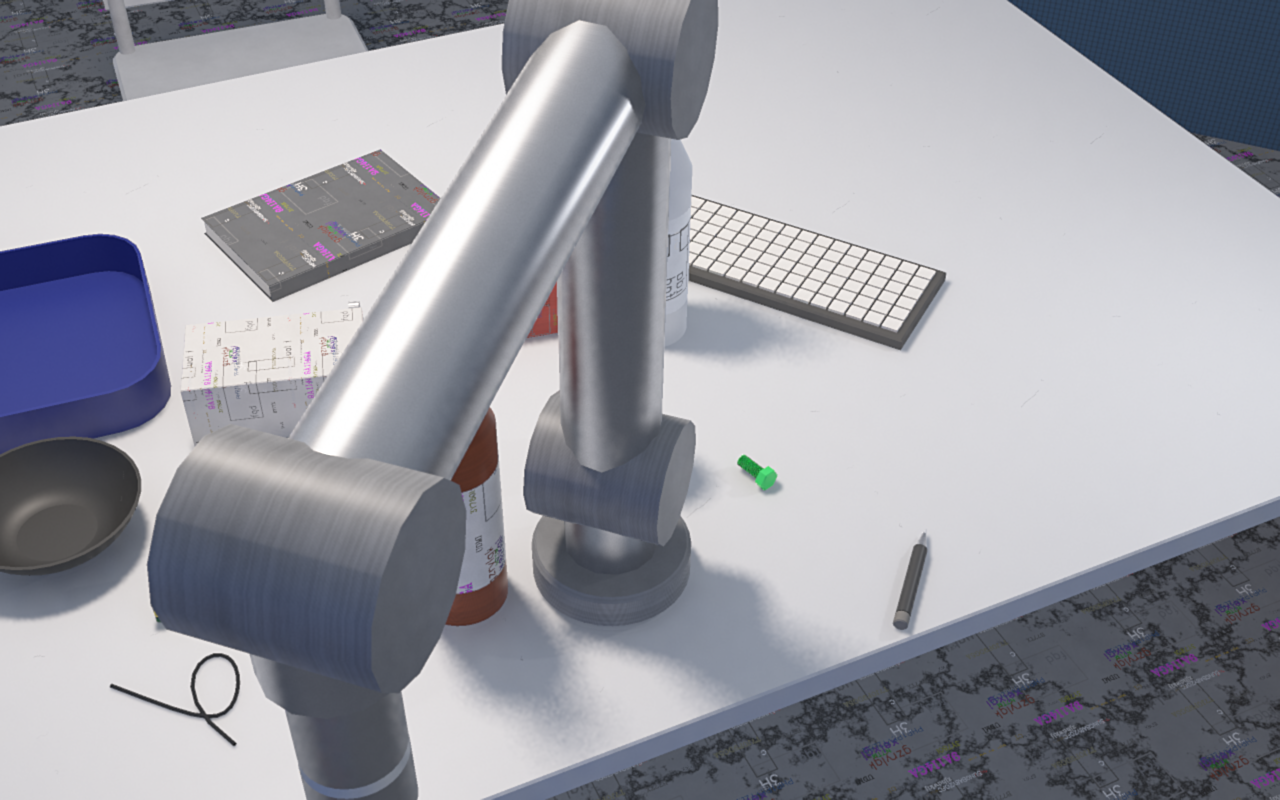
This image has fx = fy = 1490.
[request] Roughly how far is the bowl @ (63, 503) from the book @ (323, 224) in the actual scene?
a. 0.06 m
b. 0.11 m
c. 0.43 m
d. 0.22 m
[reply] c
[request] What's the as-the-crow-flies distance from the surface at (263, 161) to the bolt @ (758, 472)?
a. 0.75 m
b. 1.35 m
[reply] a
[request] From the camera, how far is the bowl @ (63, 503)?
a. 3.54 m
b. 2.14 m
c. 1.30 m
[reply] c
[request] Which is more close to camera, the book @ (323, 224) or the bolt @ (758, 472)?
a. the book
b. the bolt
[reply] b
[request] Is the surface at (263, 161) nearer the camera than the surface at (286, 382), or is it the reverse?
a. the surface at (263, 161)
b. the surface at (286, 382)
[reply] b
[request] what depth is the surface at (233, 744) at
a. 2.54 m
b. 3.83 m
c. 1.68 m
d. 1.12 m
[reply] d
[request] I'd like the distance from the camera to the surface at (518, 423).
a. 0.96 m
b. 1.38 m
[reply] b
